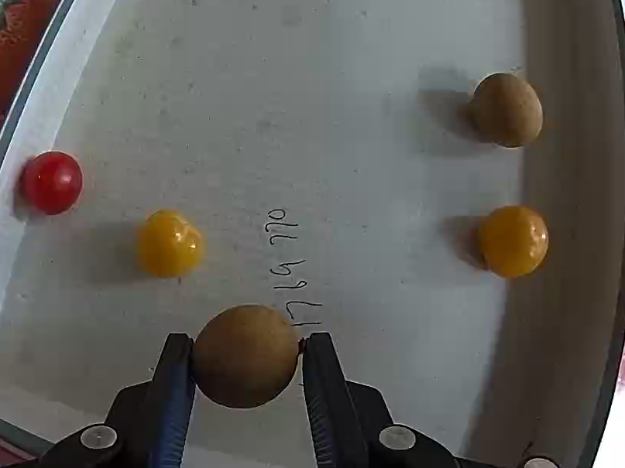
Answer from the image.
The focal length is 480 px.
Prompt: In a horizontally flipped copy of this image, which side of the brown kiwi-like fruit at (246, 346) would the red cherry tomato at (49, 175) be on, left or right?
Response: Right.

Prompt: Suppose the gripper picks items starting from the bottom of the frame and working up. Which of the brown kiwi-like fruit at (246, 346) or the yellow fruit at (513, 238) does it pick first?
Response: The brown kiwi-like fruit.

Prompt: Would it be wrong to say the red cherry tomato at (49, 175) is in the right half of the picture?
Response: Yes.

